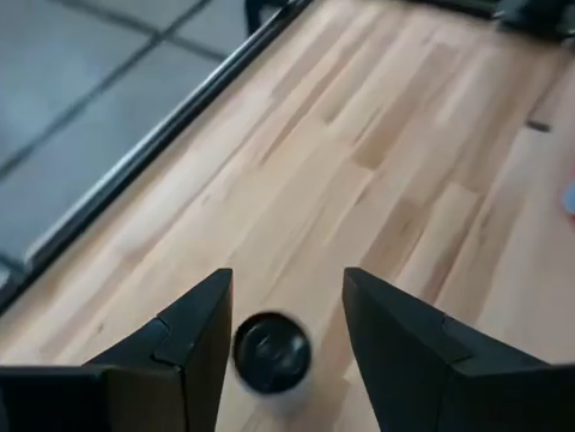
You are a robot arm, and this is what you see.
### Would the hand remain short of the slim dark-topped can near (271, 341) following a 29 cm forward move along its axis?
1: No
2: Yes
1

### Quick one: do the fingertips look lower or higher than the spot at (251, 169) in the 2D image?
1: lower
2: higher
1

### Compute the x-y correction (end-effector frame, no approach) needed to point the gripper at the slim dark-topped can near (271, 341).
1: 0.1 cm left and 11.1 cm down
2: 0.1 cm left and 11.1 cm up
1

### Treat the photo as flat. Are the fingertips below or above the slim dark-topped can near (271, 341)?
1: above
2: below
1

